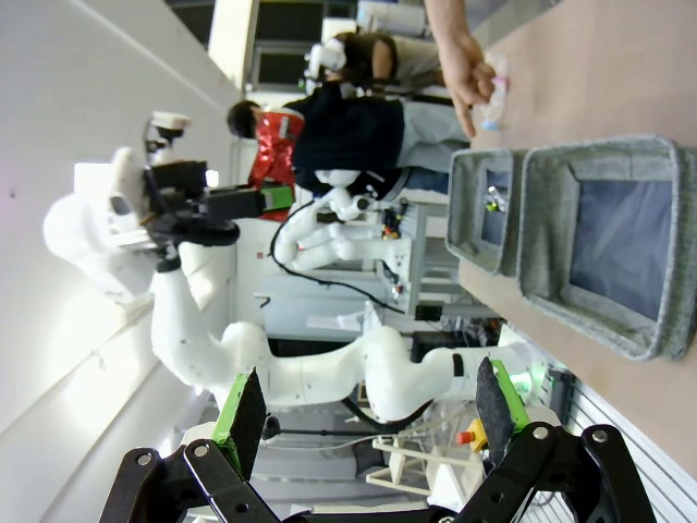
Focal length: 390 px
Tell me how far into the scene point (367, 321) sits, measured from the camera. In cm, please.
268.4 cm
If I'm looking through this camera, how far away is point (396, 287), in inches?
86.9 in
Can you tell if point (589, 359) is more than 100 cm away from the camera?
Nope
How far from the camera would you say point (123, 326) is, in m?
2.531 m
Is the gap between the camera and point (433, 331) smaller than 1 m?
Nope
